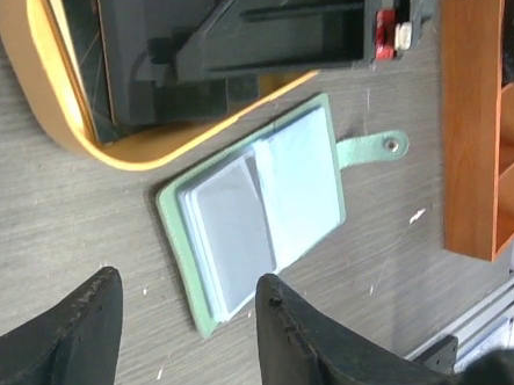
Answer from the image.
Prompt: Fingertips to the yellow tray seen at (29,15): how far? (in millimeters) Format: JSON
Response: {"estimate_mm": 112}

